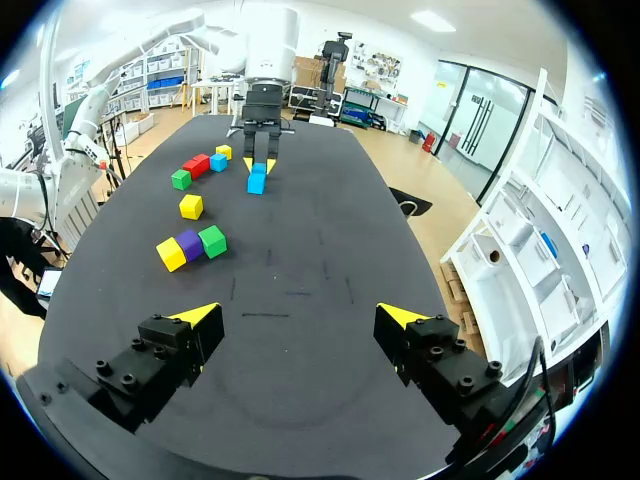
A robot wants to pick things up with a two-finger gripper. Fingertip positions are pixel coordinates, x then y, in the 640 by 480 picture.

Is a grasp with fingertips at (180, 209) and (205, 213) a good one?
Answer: Yes

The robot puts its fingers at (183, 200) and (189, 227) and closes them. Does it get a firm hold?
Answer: Yes

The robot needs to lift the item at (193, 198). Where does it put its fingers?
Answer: [[180, 220], [204, 202]]

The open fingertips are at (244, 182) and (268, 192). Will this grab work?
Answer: Yes

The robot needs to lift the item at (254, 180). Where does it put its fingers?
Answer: [[246, 179], [271, 179]]

